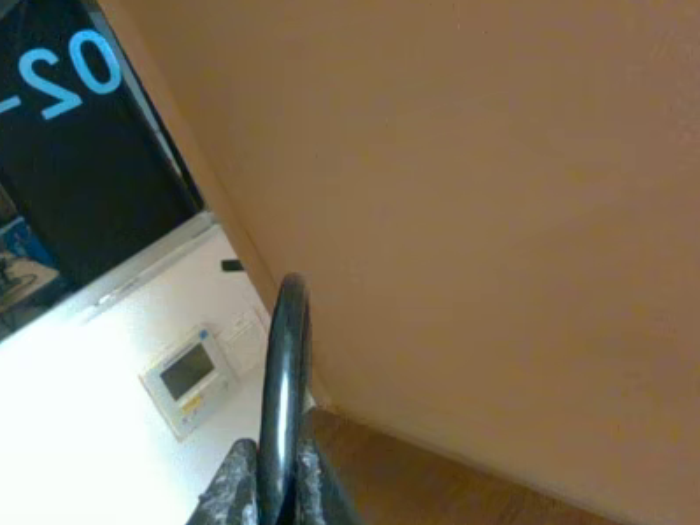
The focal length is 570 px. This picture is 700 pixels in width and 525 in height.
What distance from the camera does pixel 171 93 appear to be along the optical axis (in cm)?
79.1

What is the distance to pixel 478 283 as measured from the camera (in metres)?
0.591

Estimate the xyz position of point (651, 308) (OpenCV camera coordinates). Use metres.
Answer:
(0.234, 0.036, 0.476)

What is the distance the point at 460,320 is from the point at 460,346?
0.043 metres

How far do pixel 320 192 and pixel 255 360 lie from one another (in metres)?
0.367

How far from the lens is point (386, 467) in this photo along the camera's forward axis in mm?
840

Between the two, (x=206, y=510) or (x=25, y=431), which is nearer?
(x=206, y=510)

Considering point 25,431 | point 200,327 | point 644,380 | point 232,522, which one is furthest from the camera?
point 200,327

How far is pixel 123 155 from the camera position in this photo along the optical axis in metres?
0.806

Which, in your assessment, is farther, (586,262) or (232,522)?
(586,262)

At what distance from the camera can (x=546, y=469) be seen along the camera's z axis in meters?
0.697

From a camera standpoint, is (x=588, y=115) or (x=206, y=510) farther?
(x=588, y=115)

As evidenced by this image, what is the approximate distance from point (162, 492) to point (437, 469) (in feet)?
1.324

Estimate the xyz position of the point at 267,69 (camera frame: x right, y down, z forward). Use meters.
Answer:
(-0.091, -0.210, 0.613)

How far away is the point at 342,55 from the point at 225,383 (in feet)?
1.819

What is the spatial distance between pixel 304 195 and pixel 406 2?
29.8 cm

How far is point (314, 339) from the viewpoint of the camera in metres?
0.910

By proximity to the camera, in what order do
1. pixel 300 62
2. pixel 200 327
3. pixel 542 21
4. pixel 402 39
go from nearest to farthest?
pixel 542 21 < pixel 402 39 < pixel 300 62 < pixel 200 327

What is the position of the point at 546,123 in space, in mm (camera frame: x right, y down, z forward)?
(143, -103, 441)

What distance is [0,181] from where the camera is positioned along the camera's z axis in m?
0.688

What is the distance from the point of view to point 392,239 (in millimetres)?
640

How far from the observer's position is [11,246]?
0.702 metres

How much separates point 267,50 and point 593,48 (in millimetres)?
330
